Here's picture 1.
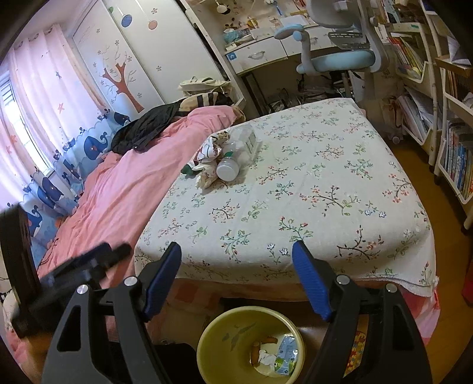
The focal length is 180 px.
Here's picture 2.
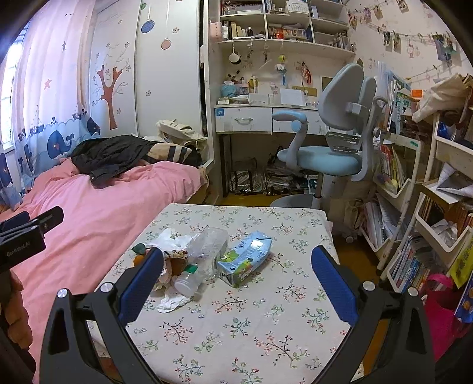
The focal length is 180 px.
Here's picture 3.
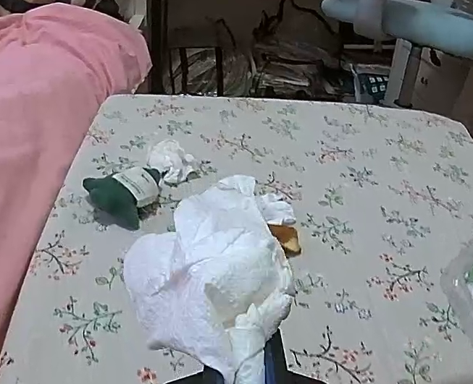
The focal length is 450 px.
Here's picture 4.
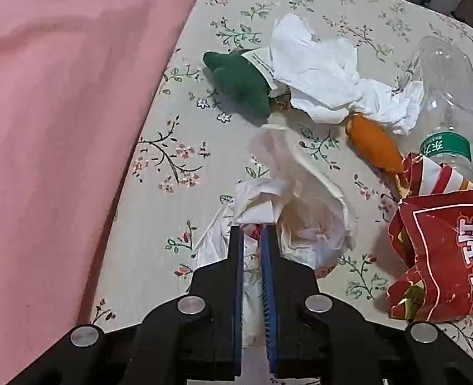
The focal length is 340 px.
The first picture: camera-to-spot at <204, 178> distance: 0.35 metres
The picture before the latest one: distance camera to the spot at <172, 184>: 0.41 metres
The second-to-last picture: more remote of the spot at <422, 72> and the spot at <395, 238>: The spot at <422, 72>
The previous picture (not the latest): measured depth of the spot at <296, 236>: 0.35 metres
